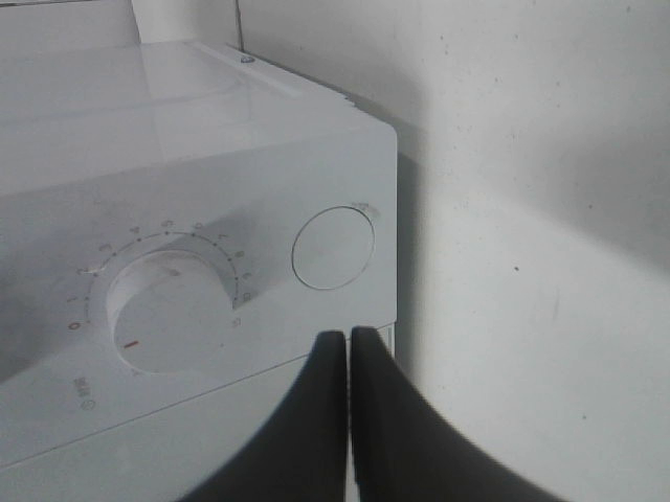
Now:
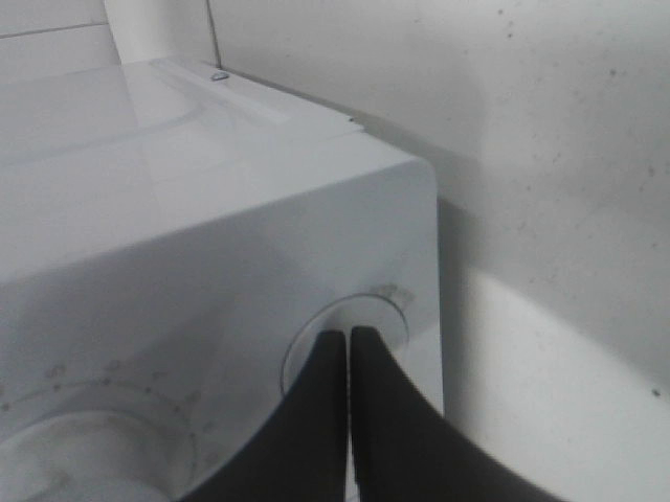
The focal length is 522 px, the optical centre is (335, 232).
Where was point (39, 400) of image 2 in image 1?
[157, 238]
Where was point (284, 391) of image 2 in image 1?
[293, 262]
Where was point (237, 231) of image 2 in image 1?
[274, 155]
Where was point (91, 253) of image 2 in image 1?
[192, 157]
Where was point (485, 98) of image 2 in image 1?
[433, 90]
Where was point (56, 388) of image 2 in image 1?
[167, 233]
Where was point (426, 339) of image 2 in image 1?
[384, 244]
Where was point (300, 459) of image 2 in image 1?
on the gripper
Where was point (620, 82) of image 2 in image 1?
[499, 85]
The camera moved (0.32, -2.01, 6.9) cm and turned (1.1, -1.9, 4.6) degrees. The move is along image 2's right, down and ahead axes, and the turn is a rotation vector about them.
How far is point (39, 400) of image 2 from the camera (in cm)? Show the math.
In image 1: (157, 238)
Lens distortion: small
With the camera's turn undone = (157, 238) rotated by (-1.1, 1.9, -4.6) degrees = (177, 261)
Parallax in y = 261 - 400 = -139 px
Pixels from centre = 261 - 232 = 29 px
Depth = (focal length * move down - pixels from centre * move ahead) / parallax = (522 * (-2.01) - 29 * 6.9) / (-139) = (-1049.22 - 200.1) / (-139) = -1249.32 / (-139) = 9.0 cm
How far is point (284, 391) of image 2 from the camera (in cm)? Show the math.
In image 1: (293, 262)
Lens distortion: small
With the camera's turn undone = (293, 262) rotated by (-1.1, 1.9, -4.6) degrees = (313, 275)
Parallax in y = 275 - 391 = -116 px
Pixels from centre = 275 - 232 = 43 px
Depth = (focal length * move down - pixels from centre * move ahead) / parallax = (522 * (-2.01) - 43 * 6.9) / (-116) = (-1049.22 - 296.7) / (-116) = -1345.92 / (-116) = 11.6 cm
